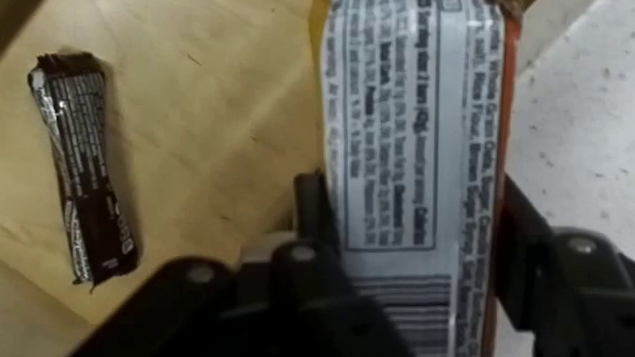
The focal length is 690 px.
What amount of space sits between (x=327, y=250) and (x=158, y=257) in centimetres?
27.4

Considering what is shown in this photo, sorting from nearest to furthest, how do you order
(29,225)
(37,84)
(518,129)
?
(518,129)
(37,84)
(29,225)

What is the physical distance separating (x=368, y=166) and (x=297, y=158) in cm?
22.7

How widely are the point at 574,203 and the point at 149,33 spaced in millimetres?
219

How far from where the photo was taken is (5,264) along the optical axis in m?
0.385

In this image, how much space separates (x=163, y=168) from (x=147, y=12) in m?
0.083

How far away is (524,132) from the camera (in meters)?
0.214

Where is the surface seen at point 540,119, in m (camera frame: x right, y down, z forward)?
(0.067, -0.018, 0.212)

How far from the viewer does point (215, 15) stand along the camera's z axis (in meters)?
0.342

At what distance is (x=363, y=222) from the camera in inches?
5.79

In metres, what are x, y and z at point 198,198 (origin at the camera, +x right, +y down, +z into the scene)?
(-0.065, 0.011, 0.375)

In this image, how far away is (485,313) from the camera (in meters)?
0.156

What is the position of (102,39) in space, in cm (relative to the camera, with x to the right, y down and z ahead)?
(-10.9, -7.1, 34.3)

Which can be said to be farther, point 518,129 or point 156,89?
point 156,89

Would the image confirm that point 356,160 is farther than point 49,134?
No

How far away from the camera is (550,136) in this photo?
0.705 feet

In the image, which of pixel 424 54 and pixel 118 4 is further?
pixel 118 4

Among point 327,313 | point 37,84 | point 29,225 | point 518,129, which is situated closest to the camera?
point 327,313

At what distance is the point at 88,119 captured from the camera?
1.146ft

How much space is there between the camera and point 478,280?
0.153 metres

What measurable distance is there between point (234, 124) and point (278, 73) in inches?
1.40

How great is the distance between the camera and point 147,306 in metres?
0.110

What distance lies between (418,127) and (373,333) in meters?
0.052
